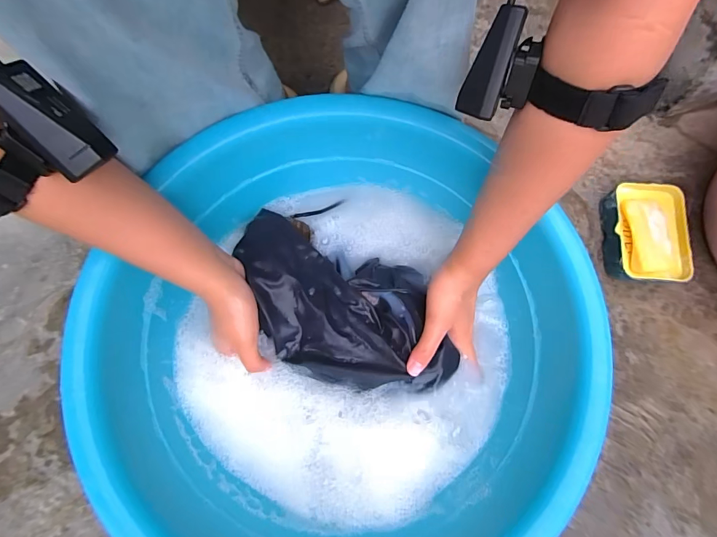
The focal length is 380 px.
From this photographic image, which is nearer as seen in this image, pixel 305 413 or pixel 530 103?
pixel 530 103

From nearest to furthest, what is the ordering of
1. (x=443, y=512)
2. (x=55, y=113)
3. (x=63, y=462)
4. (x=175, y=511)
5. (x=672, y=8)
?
(x=672, y=8)
(x=55, y=113)
(x=175, y=511)
(x=443, y=512)
(x=63, y=462)

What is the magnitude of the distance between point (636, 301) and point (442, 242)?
30.0 cm

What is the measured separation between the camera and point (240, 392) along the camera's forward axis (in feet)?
1.31

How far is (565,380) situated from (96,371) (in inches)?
16.04

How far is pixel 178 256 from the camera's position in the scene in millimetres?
327

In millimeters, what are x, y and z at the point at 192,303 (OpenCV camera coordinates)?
(-191, 41, 441)

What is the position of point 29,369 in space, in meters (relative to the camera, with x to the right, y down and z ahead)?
(-0.407, 0.125, 0.474)

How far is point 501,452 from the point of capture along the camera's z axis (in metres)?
0.37

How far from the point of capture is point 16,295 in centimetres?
50.3

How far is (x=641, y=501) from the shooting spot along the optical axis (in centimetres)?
45.8

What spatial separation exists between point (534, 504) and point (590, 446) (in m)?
0.07

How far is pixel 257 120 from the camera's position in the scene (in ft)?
1.27

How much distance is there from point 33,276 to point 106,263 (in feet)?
0.88

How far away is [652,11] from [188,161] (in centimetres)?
36.4

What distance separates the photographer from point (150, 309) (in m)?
0.38

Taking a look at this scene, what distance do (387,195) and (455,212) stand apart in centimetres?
8.5

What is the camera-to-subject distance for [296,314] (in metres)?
0.41

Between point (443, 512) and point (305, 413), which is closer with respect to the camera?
point (443, 512)

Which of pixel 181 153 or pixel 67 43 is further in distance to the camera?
pixel 181 153

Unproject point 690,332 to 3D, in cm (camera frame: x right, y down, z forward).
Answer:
(44.3, 8.6, 51.2)

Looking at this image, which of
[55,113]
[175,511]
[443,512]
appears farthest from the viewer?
[443,512]

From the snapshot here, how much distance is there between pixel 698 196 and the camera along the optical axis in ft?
1.85
